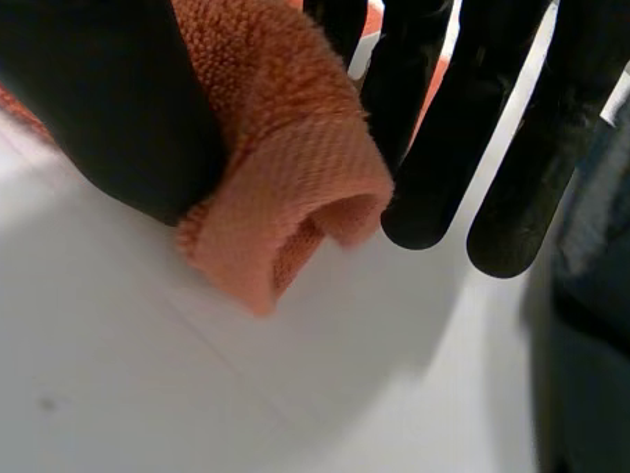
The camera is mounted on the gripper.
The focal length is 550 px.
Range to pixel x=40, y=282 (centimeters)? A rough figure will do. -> roughly 11 centimeters
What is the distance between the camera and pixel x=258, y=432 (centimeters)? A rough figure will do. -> roughly 11 centimeters
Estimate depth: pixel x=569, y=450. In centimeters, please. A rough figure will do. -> roughly 13 centimeters
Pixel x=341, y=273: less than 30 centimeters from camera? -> yes
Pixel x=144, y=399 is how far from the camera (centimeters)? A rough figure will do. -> roughly 10 centimeters
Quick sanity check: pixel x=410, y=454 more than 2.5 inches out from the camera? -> yes
